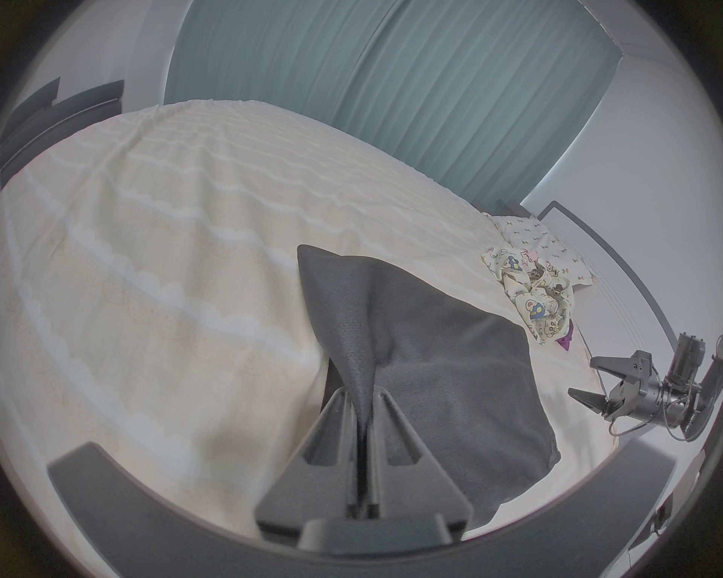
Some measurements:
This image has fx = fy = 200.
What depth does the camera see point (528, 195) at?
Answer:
127.5 centimetres
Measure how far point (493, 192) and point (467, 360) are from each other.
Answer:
180.5 centimetres
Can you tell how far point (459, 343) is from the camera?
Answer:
17.0 centimetres
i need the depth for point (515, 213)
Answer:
121.7 centimetres
